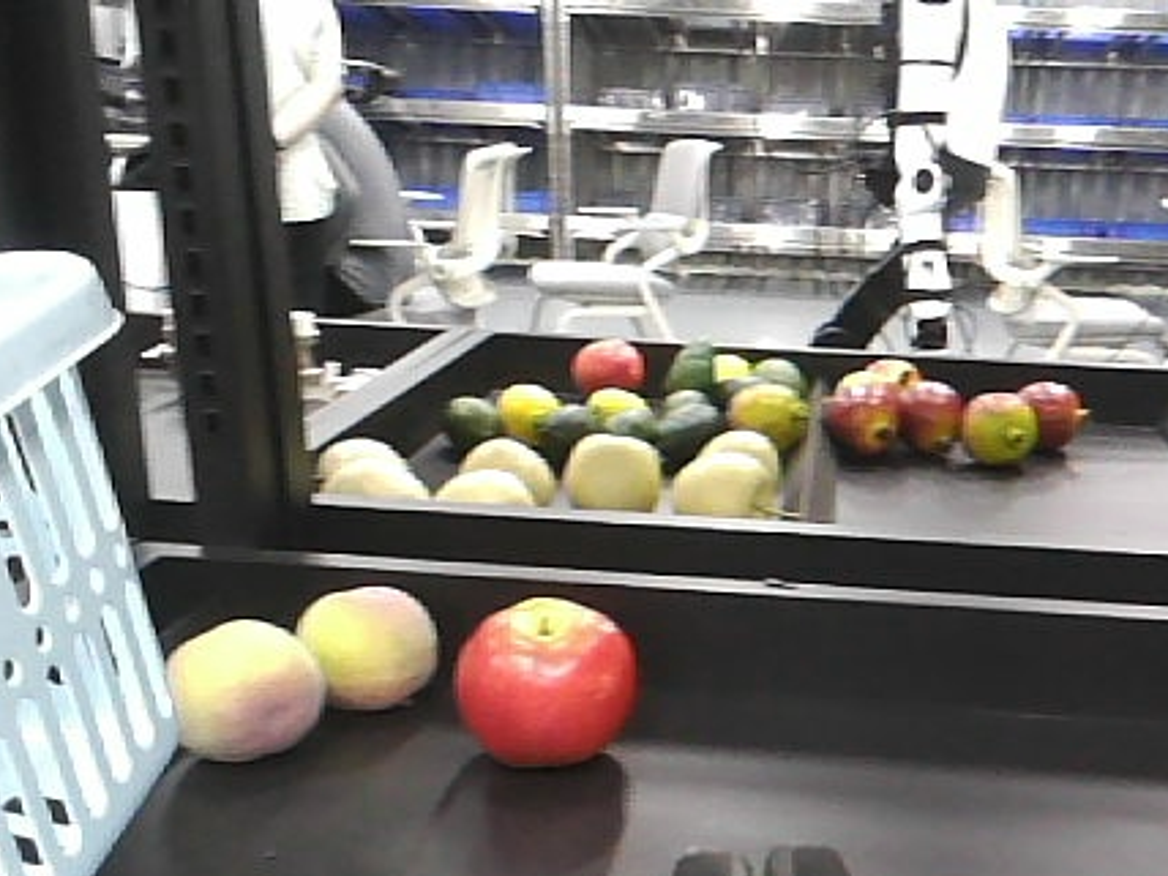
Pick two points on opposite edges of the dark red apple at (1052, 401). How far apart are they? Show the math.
True size ≈ 7.0 cm
Opposite edges: (1045, 380), (1067, 442)
Size in pixels = √((1067 − 1045)² + (442 − 380)²) = 66 px
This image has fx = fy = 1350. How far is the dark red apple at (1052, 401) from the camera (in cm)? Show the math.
Distance = focal length × true size ÷ size in pixels = 1350 × 7.0 ÷ 66 = 143.2 cm
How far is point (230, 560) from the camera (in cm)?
86.1
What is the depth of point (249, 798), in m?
0.714
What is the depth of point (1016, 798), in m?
0.745
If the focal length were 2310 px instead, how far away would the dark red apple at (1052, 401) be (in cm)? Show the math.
Distance = focal length × true size ÷ size in pixels = 2310 × 7.0 ÷ 66 = 245.0 cm
